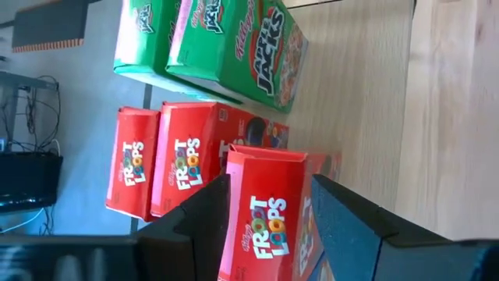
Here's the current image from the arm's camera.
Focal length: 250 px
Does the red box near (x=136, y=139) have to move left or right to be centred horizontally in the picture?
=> Right
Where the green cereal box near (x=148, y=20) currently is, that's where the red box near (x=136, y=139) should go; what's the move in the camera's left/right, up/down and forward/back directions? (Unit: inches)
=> 0.3 inches to the right / 3.0 inches up / 0.1 inches forward
